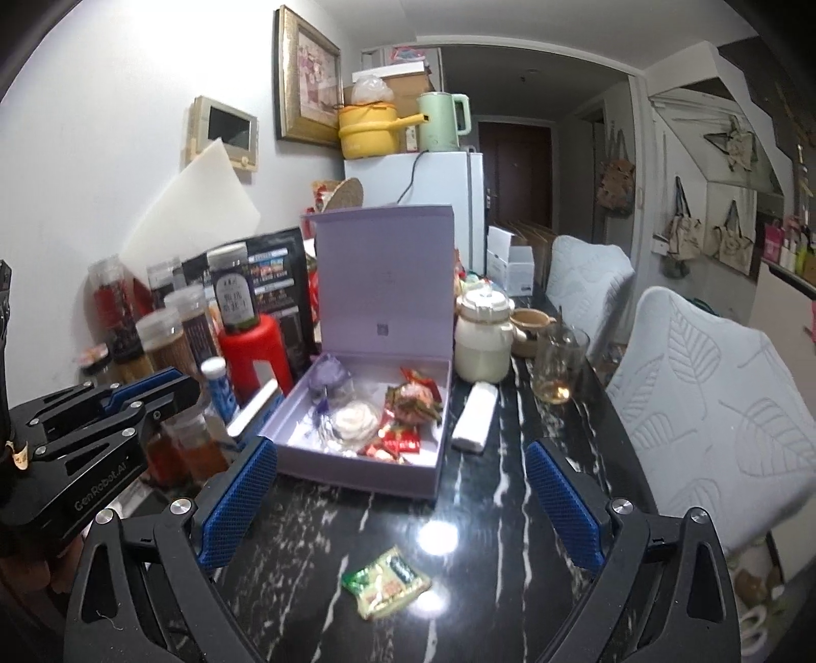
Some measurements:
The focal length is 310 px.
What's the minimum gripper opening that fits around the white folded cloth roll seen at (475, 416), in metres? Around 0.04 metres, I'd say.
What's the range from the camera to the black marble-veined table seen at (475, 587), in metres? The camera is 0.23 metres from the black marble-veined table seen at (475, 587).
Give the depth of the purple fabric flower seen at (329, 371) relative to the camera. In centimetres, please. Roughly 47 centimetres from the viewpoint.
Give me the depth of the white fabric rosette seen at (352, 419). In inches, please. Roughly 16 inches.
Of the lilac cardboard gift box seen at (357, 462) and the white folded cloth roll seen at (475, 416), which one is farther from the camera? Probably the white folded cloth roll.
